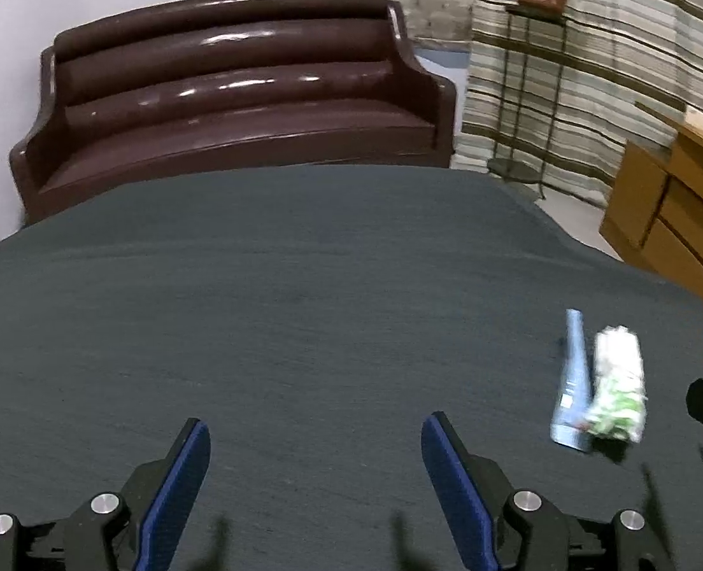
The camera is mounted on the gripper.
How much further from the lens than the spot at pixel [399, 408] is the spot at pixel [205, 246]? Answer in centimetres.
11.2 centimeters
Give me the depth of the spot at pixel [349, 109]. Answer in centimetres.
161.5 centimeters
Taking depth into account, what's the distance between the spot at pixel [205, 246] and the spot at pixel [5, 285]? Answer in centimetres.
19.6 centimeters
